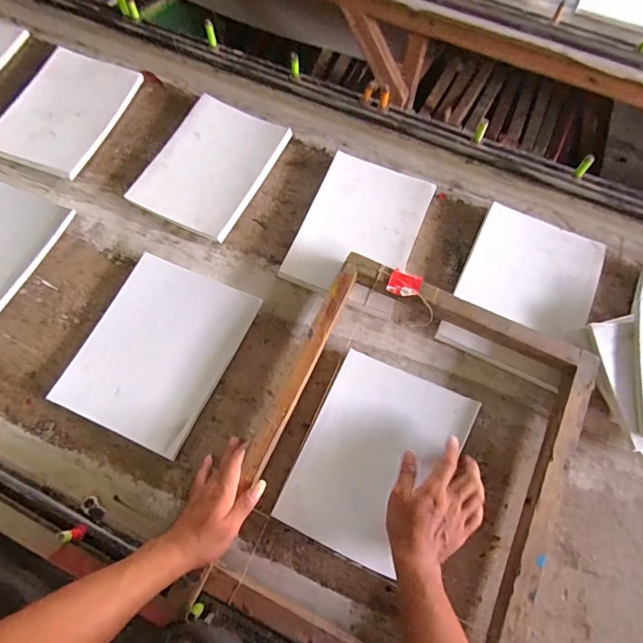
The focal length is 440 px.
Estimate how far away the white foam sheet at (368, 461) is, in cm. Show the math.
Edges: (417, 376), (333, 551)
True size ≈ 27.8 cm
Size in the image = √((417 - 333)² + (551 - 376)²) = 194 px
Distance = focal length × true size / size in the image = 440 × 27.8 / 194 = 63.1 cm
